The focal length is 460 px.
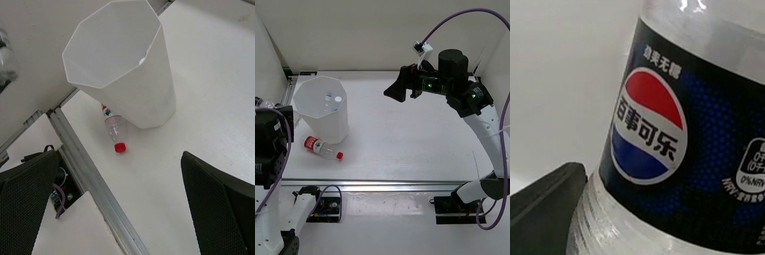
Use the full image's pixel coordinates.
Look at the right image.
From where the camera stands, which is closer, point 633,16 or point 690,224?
point 690,224

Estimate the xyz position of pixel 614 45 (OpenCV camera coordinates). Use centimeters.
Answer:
(-1.1, -4.3, 24.1)

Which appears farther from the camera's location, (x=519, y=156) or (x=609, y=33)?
(x=519, y=156)

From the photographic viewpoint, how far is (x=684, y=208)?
97mm

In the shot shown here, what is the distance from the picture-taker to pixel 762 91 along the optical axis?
8.4 centimetres

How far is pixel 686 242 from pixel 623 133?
28 millimetres

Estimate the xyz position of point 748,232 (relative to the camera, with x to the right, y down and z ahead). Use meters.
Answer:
(0.024, 0.023, 0.098)

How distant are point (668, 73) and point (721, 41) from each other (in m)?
0.01

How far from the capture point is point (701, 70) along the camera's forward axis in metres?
0.09

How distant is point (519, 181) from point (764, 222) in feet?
1.56

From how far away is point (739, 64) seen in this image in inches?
3.32

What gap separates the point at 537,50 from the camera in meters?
0.30

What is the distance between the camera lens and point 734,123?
0.287 feet

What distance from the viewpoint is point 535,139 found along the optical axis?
30.9 centimetres

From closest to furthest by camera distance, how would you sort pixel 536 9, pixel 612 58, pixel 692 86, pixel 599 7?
1. pixel 692 86
2. pixel 612 58
3. pixel 599 7
4. pixel 536 9

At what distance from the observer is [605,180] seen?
11.2 centimetres

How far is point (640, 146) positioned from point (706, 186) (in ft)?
0.06
